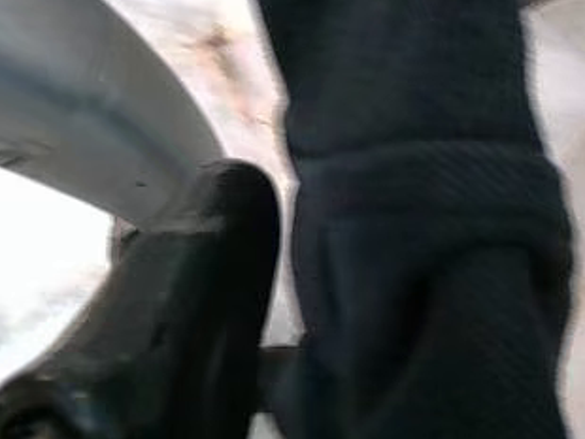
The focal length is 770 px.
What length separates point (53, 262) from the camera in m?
0.978

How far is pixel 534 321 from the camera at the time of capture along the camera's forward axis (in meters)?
0.083

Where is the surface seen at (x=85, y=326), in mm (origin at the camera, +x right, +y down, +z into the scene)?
(-17, 9, 69)

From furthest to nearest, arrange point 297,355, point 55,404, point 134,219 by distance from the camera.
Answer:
point 134,219
point 297,355
point 55,404

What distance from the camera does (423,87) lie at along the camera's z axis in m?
0.092

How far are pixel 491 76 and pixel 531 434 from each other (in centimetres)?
4.3

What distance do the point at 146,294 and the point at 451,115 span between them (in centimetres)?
4.1

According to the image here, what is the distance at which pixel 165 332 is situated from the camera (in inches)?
2.65

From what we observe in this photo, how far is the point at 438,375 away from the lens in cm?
8.5

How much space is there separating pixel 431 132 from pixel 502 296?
2.1cm

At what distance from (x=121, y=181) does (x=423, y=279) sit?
31.0 centimetres

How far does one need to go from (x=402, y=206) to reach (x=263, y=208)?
0.017 meters

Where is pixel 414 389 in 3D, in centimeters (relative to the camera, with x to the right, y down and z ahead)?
(1.4, 1.9, 8.8)

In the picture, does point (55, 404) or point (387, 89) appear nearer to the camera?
point (55, 404)

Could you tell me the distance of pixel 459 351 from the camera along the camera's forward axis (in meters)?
0.083

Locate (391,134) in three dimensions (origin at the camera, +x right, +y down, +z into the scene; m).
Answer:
(0.012, -0.010, 0.092)

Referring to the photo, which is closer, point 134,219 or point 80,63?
point 80,63

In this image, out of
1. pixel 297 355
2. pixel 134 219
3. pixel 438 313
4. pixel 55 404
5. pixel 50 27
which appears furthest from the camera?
pixel 134 219

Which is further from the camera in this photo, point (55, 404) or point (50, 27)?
point (50, 27)

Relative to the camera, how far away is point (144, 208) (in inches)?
16.05

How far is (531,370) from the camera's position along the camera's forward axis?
8.1 centimetres

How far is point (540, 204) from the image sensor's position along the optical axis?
87mm

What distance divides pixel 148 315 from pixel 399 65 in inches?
1.92
